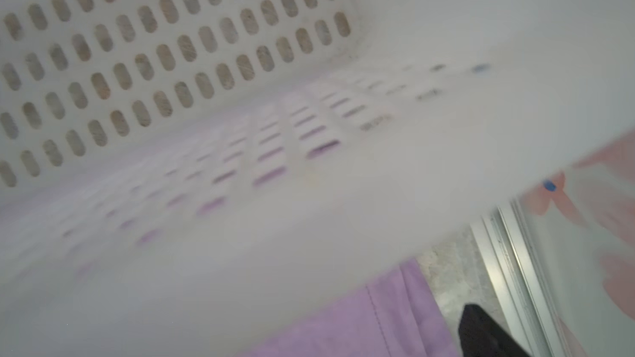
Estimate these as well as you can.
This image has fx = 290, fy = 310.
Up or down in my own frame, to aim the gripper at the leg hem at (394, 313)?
Down.
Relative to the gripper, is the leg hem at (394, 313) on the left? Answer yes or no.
No.
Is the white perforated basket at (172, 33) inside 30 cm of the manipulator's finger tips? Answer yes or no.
Yes.
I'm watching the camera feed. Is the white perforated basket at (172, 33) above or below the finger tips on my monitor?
Above.
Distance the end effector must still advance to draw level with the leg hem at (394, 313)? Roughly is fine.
4 cm.
